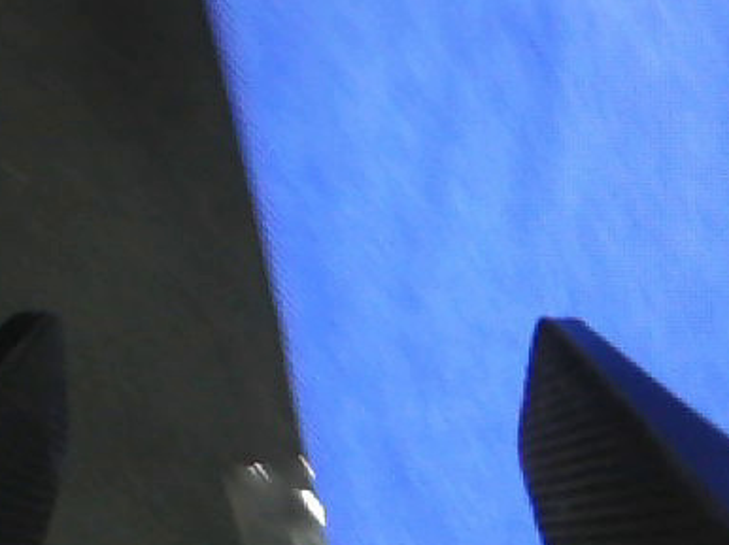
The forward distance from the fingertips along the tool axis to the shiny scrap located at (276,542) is 15.0 centimeters.
